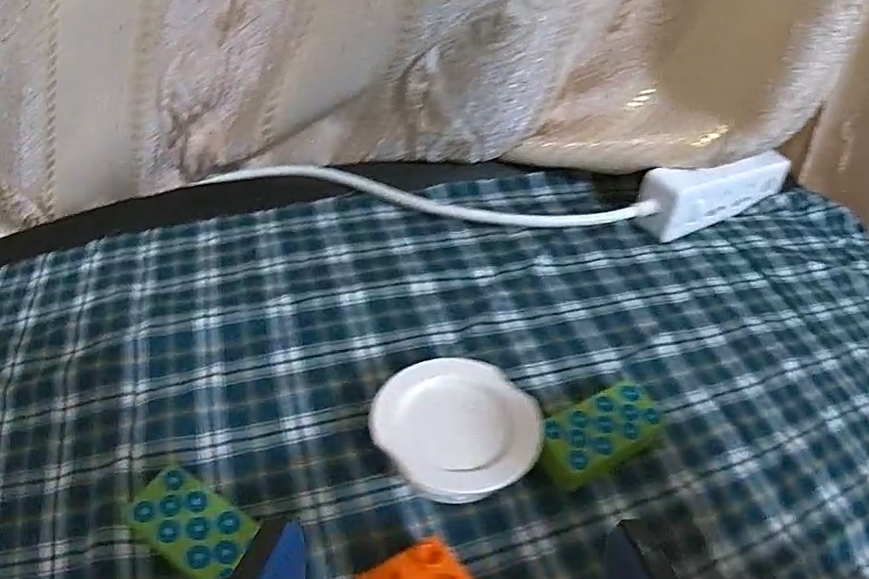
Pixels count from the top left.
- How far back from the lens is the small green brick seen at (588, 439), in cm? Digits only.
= 23.5
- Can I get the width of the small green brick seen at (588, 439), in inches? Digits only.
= 1.2
